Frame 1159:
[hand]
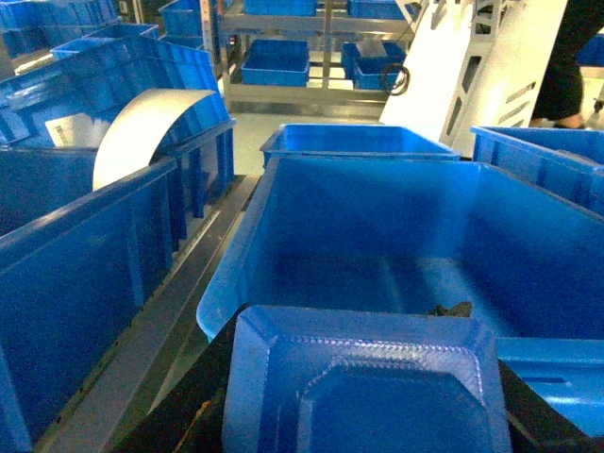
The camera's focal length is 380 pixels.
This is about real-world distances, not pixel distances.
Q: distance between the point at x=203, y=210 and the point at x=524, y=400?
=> 28.0 inches
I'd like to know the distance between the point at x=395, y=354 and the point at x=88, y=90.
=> 24.7 inches
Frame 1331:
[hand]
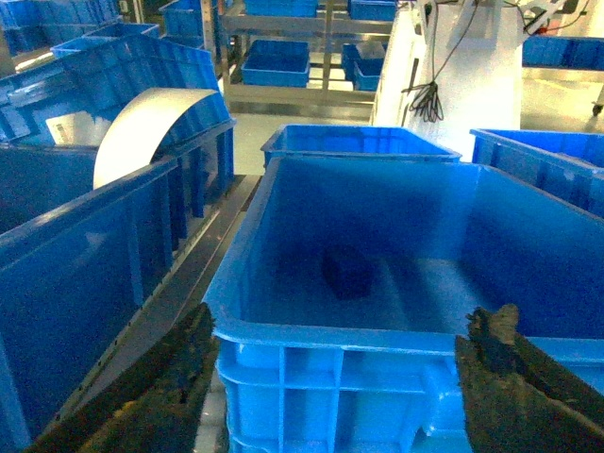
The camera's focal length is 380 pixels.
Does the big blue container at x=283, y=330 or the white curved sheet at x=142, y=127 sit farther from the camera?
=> the white curved sheet
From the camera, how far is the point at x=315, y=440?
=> 8.1 inches
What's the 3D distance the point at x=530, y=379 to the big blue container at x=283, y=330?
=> 4.4 inches
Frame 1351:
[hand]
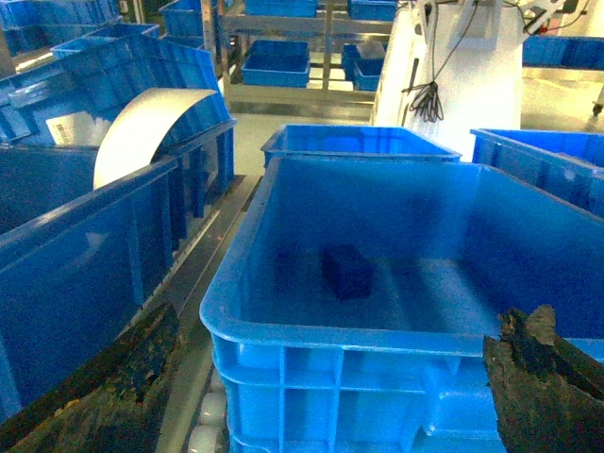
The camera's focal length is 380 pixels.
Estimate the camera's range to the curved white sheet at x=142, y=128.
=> 19.5 inches
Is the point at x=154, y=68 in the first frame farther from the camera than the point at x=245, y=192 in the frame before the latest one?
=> no
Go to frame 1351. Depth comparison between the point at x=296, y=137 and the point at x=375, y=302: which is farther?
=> the point at x=296, y=137
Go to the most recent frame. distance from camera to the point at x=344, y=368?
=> 7.0 inches
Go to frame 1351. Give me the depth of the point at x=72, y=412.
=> 2.5 inches
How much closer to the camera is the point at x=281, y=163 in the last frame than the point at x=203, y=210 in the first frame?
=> 7.0 inches
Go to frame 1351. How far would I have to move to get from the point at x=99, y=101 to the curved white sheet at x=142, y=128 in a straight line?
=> 4.7 inches
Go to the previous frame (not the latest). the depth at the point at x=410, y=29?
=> 51.0 inches
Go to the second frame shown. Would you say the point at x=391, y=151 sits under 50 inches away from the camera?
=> yes
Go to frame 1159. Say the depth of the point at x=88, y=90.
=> 21.3 inches
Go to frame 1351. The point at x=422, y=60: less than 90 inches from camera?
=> yes
